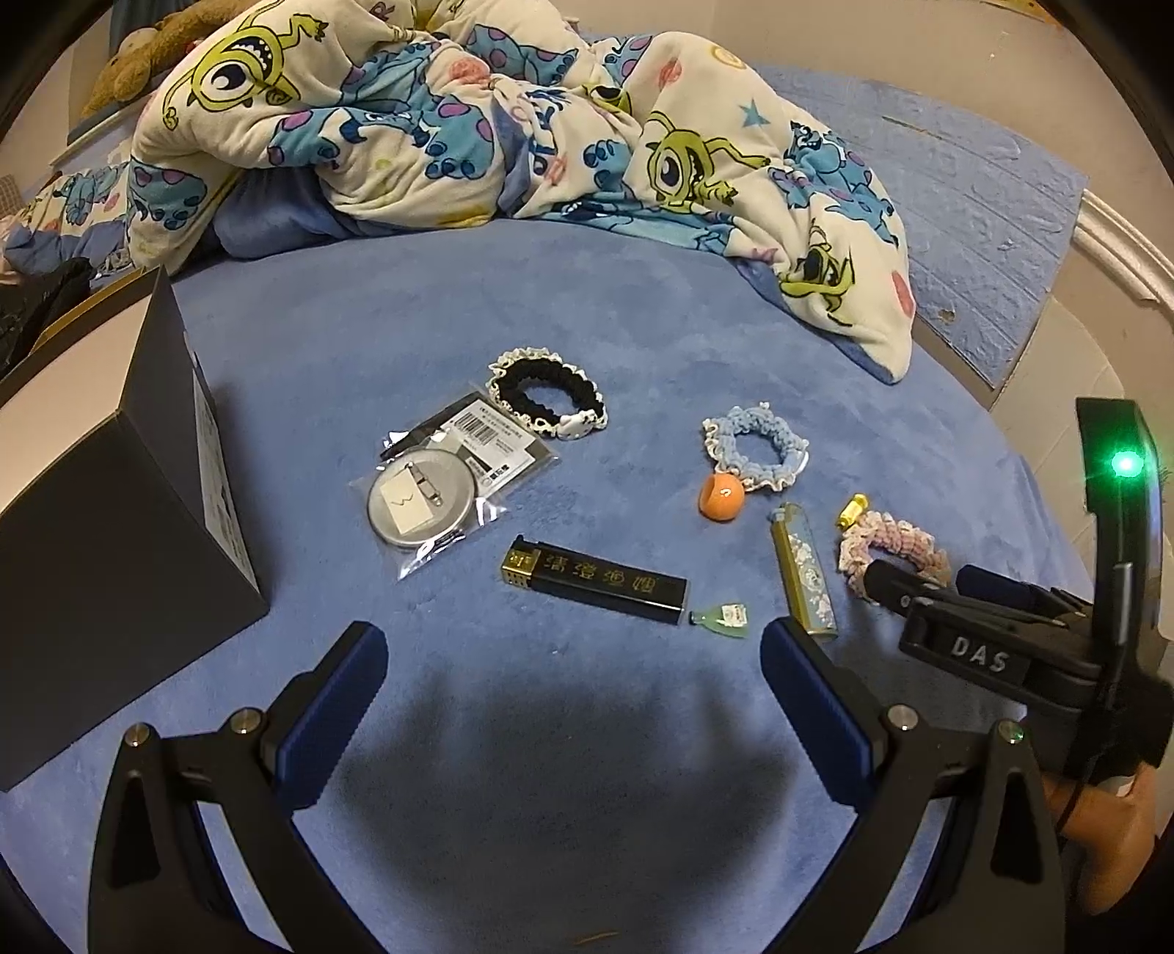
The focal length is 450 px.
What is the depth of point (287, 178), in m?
0.41
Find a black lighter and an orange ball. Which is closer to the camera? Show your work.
Black lighter: pixel (599, 582), depth ≈ 18.3 cm
Orange ball: pixel (721, 497), depth ≈ 21.4 cm
Compare the depths: 18.3 < 21.4
Answer: black lighter
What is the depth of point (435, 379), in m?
0.28
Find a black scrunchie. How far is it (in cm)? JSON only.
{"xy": [547, 393], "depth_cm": 27.6}
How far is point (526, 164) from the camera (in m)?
0.49
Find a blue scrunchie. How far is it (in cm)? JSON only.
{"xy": [756, 445], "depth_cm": 25.9}
